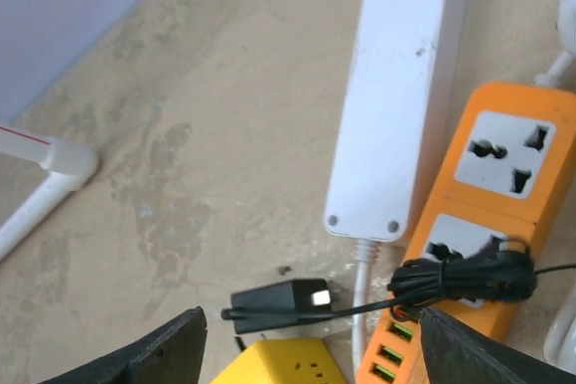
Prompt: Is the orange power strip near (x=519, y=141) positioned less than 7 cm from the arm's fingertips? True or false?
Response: False

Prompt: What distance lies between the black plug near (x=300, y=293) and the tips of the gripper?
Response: About 90 mm.

